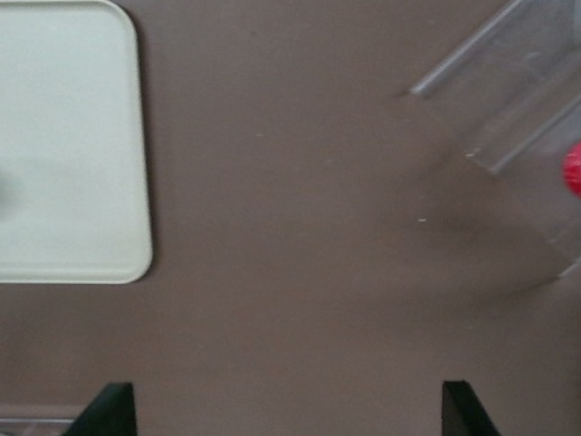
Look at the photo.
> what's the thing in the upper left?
It's a flat, off-white tray with rounded corners, partly out of frame.
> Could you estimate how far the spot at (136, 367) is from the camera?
approximately 562 mm
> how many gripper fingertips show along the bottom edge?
Two dark fingertips are visible at the bottom edge.
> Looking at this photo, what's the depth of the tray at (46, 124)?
approximately 505 mm
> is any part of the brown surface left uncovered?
Yes, most of it.
